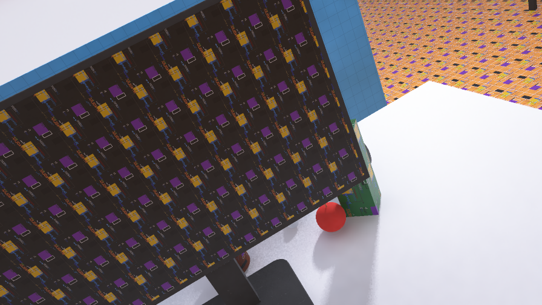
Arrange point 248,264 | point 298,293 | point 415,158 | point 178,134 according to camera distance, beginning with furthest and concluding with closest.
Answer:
1. point 415,158
2. point 248,264
3. point 298,293
4. point 178,134

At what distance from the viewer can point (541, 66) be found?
2.33 meters

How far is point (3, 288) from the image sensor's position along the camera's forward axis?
21.26 inches

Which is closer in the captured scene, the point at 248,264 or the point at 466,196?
the point at 466,196

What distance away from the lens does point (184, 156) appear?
0.56 metres

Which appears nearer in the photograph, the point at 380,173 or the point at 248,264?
the point at 248,264

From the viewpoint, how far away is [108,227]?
55.9 cm

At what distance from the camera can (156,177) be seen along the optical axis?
1.825 feet

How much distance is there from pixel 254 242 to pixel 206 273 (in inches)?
3.73

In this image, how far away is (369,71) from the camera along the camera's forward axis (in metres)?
1.45

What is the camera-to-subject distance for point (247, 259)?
0.82 meters

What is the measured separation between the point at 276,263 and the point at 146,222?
0.31 metres

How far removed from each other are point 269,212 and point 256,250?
24.9 centimetres

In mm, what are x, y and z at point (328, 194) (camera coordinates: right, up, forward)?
(101, -74, 671)

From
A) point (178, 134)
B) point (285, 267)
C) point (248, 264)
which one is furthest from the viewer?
point (248, 264)

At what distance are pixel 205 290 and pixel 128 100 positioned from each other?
48.1cm

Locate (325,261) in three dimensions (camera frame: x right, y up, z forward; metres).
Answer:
(0.107, -0.214, 0.753)

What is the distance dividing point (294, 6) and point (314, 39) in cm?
5.6

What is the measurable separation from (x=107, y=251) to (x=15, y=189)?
152 mm

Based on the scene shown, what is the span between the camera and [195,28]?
0.50 m

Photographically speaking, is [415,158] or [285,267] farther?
[415,158]

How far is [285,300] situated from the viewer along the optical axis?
2.298 feet

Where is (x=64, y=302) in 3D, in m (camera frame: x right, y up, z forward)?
(-0.312, -0.226, 0.578)
